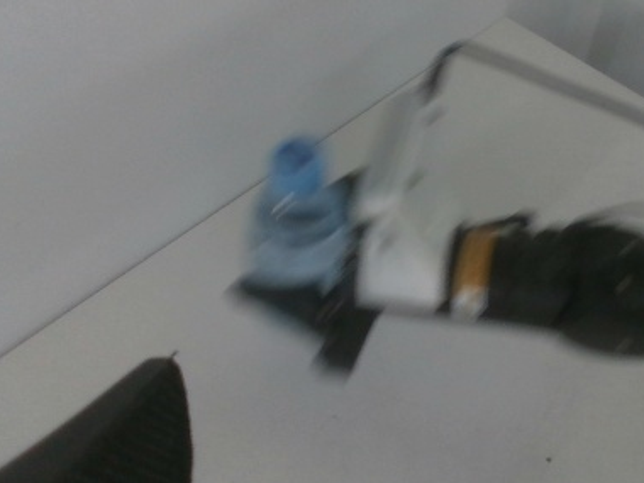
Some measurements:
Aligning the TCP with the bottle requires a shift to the left.
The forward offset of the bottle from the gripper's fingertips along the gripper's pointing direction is 29.8 cm.
